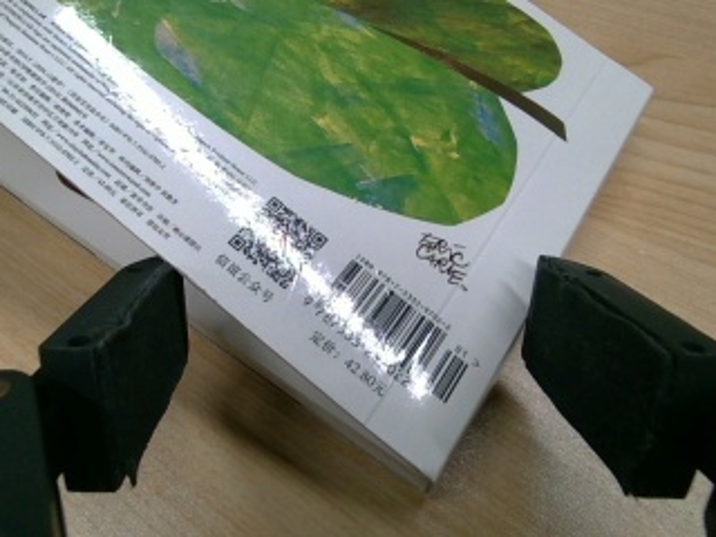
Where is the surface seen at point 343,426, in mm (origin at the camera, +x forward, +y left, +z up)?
(105, 3, -34)

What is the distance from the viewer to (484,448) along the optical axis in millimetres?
106

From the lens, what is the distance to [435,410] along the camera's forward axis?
0.280 feet

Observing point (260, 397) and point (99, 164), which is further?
point (260, 397)

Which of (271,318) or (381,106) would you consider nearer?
(271,318)

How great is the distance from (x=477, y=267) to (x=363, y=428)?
3.8 cm

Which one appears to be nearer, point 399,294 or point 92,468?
point 92,468

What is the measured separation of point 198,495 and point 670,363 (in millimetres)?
88

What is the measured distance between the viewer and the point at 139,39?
0.099 metres

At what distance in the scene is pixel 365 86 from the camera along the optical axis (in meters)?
0.107

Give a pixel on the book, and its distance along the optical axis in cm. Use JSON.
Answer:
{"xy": [323, 101], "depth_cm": 10.2}

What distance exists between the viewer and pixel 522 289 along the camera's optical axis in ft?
0.321

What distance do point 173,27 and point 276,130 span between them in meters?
0.034

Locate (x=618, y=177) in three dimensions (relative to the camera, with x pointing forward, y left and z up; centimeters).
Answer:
(14.8, -7.5, 2.6)

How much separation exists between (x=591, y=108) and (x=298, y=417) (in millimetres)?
103

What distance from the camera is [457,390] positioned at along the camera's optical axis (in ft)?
0.286

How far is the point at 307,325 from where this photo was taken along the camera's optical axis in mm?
86

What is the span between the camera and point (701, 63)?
0.177 meters
